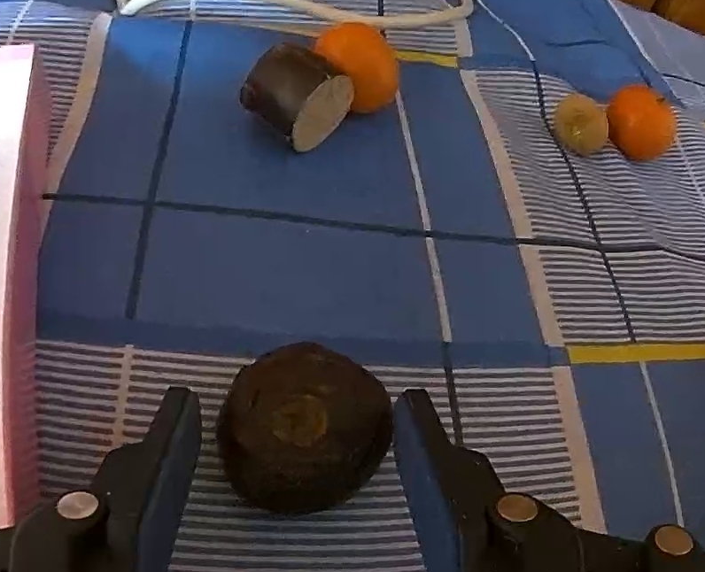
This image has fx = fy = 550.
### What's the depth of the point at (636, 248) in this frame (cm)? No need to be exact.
about 21 cm

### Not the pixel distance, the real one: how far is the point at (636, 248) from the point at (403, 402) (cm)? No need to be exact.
about 15 cm

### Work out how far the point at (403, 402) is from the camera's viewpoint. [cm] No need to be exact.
about 11 cm

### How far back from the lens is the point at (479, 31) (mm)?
about 255 mm

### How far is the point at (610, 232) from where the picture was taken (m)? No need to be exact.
about 0.21 m

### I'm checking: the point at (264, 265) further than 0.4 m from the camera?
nope

